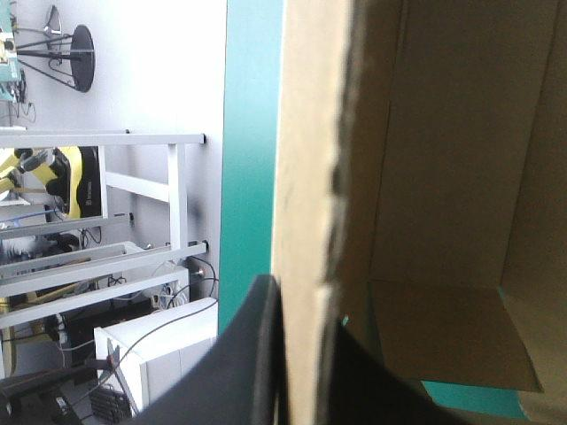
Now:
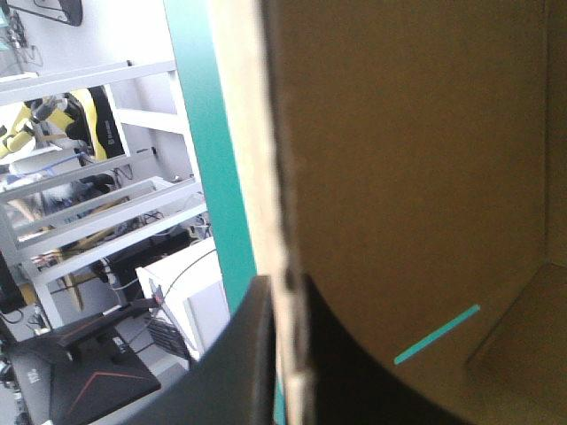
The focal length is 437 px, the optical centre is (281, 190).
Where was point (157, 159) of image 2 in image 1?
[132, 226]
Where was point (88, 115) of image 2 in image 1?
[73, 173]
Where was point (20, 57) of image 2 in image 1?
[13, 111]
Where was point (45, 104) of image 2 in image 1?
[35, 157]
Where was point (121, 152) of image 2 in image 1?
[98, 213]
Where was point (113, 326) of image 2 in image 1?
[59, 385]
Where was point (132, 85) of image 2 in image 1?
[125, 151]
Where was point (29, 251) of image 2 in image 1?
out of view
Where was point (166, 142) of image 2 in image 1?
[147, 210]
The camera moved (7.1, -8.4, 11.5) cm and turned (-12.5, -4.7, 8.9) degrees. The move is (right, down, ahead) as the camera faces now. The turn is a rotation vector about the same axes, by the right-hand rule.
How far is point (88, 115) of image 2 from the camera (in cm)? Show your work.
Same point in image 1: (73, 173)
Lens distortion: small
With the camera's turn undone = (73, 173) rotated by (12.5, 4.7, -8.9) degrees = (103, 108)
Shift in x = 103 - 88 = 15 px
Pixels from centre = 103 - 281 = -178 px
Depth = (focal length * move right - pixels from centre * move ahead) / shift = (437 * 7.1 - (-178) * 11.5) / 15 = (3102.7 - (-2047)) / 15 = 5149.7 / 15 = 343.3 cm
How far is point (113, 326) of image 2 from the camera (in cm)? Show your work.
Same point in image 1: (59, 385)
Lens distortion: small
With the camera's turn undone = (59, 385) rotated by (12.5, 4.7, -8.9) degrees = (139, 300)
Shift in x = 139 - 113 = 26 px
Pixels from centre = 139 - 281 = -142 px
Depth = (focal length * move right - pixels from centre * move ahead) / shift = (437 * 7.1 - (-142) * 11.5) / 26 = (3102.7 - (-1633)) / 26 = 4735.7 / 26 = 182.1 cm
